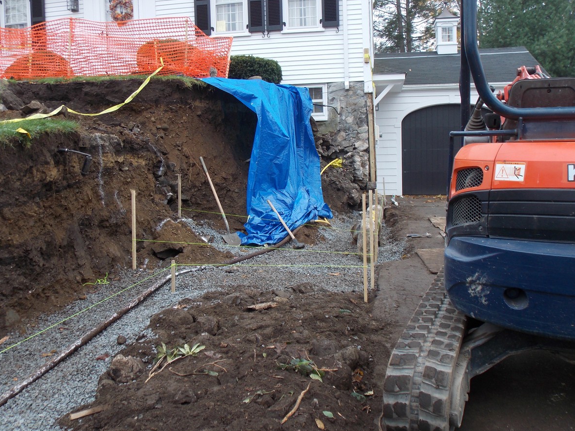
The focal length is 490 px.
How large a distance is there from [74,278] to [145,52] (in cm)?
613

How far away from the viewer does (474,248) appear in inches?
110

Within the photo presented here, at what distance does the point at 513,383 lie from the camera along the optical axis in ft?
11.7

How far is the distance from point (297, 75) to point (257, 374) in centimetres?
1091

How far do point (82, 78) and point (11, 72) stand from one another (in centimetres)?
215

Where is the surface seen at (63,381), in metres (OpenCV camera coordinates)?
(-1.68, 1.25, 3.71)

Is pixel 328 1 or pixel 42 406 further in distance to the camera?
pixel 328 1

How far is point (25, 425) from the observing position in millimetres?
3194

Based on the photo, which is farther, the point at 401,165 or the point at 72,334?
the point at 401,165

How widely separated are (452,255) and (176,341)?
2.43 m

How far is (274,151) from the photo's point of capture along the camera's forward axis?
9.00m

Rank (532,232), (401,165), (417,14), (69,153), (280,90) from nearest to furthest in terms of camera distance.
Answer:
(532,232) < (69,153) < (280,90) < (401,165) < (417,14)

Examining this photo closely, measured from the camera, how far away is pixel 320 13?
12.9 m

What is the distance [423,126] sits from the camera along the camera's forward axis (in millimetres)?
15740

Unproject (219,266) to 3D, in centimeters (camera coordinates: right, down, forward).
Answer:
(-92, 69, 659)

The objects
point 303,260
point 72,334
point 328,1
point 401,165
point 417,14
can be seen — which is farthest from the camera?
point 417,14

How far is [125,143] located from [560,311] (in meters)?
6.25

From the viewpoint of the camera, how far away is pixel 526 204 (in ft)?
8.73

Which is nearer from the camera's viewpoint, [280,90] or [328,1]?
[280,90]

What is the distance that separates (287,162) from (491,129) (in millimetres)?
5977

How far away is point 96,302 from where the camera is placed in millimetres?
5406

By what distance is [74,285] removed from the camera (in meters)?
5.55

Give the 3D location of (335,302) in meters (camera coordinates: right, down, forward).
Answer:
(0.51, 0.93, 5.24)
